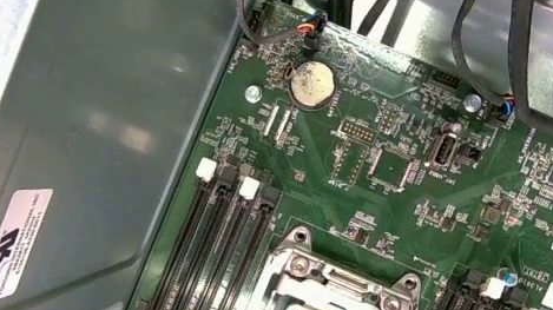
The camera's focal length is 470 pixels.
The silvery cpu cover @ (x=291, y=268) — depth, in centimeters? That's 21.5 centimeters.
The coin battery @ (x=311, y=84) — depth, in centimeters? That's 21.0 centimeters.
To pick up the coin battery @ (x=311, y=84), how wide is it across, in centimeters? The coin battery @ (x=311, y=84): about 2.0 centimeters.
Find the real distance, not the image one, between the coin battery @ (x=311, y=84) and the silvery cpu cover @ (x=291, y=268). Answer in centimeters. I'd say 8.4 centimeters.
